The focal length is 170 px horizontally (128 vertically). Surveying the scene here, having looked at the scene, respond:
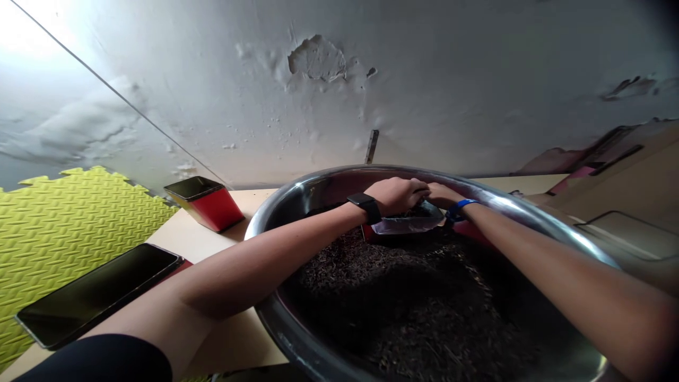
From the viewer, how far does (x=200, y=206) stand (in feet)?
1.371

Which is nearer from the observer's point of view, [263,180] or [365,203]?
[365,203]

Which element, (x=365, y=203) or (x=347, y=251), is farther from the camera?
(x=347, y=251)

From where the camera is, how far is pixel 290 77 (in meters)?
0.474

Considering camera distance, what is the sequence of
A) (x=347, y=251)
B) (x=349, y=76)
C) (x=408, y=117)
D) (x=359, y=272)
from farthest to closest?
(x=408, y=117), (x=349, y=76), (x=347, y=251), (x=359, y=272)

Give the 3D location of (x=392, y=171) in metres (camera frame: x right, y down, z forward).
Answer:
(0.194, -0.083, 0.530)

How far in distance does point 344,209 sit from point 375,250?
23.7 cm

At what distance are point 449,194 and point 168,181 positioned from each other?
100.6 cm

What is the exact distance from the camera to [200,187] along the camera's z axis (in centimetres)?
51.5

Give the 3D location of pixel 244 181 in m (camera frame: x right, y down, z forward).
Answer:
(-0.380, -0.054, 0.726)

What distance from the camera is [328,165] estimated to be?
2.290 ft

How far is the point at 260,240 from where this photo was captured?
0.199 meters

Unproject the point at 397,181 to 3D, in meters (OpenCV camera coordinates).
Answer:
(0.105, -0.019, 0.268)

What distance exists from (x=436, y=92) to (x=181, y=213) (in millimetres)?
1023

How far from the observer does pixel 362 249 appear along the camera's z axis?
420 millimetres

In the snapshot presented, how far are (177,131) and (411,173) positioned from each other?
785 millimetres

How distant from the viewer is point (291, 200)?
1.307 ft

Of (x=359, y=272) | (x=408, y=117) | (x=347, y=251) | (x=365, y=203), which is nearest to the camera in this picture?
(x=365, y=203)

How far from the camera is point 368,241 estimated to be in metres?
0.455

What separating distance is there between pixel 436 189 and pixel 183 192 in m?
0.676

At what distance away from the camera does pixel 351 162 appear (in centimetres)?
69.6

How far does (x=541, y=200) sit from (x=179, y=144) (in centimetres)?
142.8

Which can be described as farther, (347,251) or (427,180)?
(427,180)
